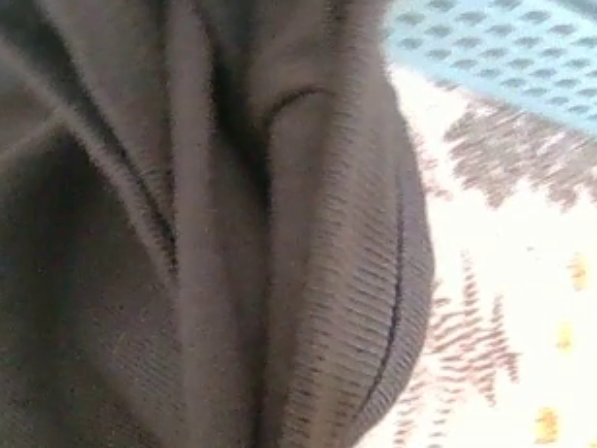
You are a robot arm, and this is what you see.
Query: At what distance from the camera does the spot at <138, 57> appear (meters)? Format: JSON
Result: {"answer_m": 0.087}
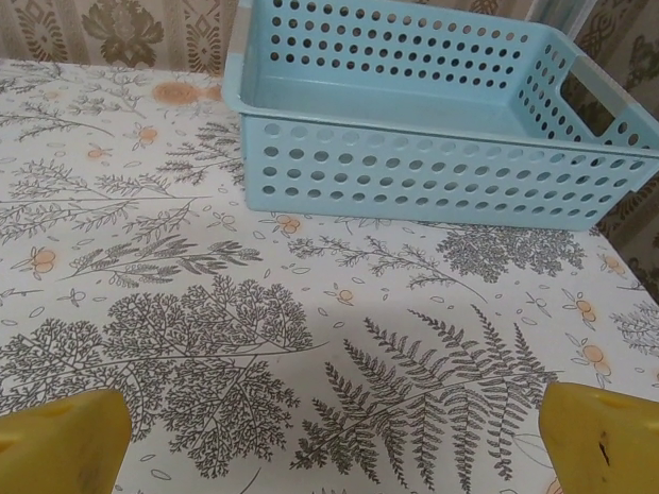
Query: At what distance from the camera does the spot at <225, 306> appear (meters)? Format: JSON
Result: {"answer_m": 0.234}
